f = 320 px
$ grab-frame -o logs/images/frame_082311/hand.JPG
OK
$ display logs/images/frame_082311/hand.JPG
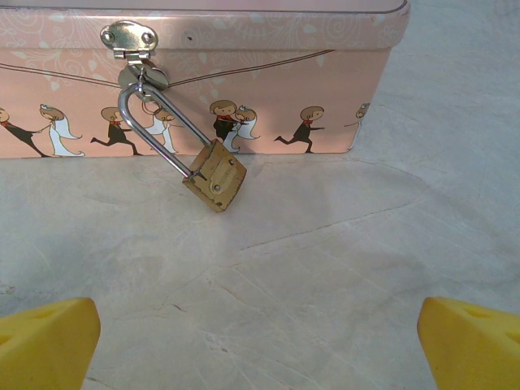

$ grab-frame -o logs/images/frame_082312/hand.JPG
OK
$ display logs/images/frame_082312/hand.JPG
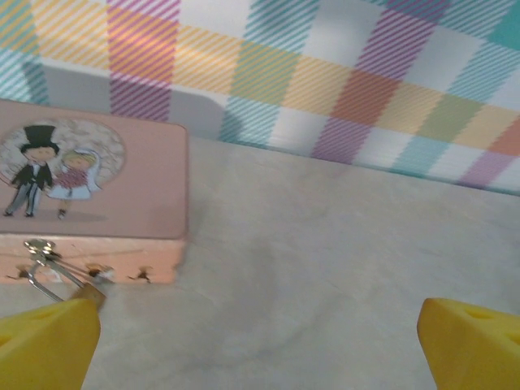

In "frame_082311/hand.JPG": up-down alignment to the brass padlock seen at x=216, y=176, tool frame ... up by 10 mm
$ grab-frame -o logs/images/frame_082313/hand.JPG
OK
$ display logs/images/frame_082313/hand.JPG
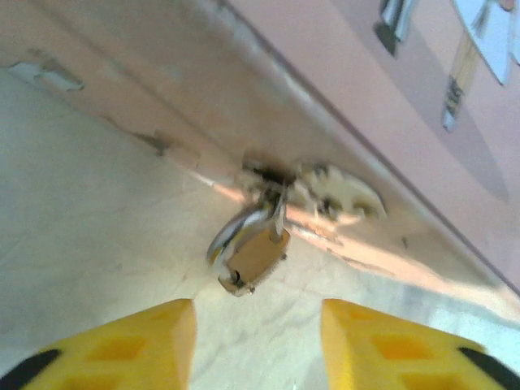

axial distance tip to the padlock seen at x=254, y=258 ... 23 mm
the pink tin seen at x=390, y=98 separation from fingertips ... 69 mm
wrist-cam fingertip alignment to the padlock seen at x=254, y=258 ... left by 1 mm and up by 4 mm
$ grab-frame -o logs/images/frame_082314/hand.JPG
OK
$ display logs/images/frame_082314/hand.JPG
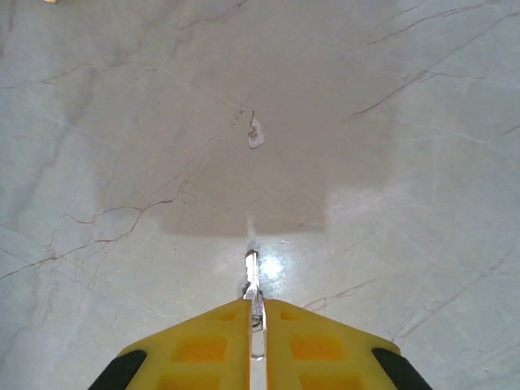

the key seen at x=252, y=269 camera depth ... 121 mm
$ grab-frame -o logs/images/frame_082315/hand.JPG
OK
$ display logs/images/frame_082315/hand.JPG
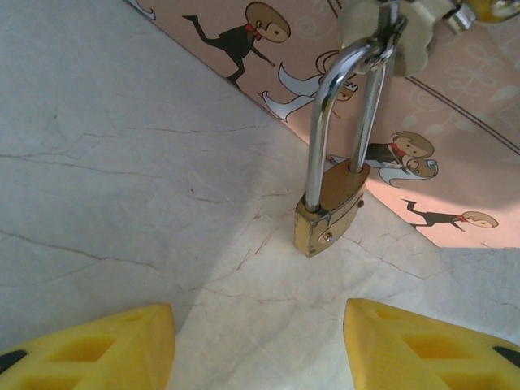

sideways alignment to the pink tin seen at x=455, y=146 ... right by 57 mm
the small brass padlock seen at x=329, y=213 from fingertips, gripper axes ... right by 22 mm, up by 25 mm and forward by 16 mm
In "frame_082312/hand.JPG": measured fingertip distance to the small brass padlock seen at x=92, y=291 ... 265 mm
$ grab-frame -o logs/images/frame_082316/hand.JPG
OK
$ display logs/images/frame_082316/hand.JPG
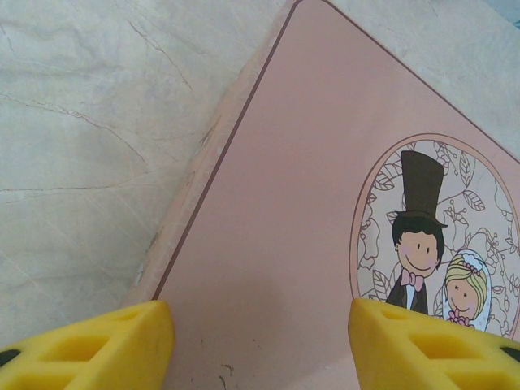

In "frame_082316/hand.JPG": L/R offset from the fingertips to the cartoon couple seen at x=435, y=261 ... right by 80 mm
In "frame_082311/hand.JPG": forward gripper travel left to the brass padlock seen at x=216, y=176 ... 83 mm
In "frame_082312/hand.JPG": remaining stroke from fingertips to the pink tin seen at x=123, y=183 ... 221 mm
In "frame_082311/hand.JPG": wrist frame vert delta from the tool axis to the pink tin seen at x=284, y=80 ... up by 55 mm
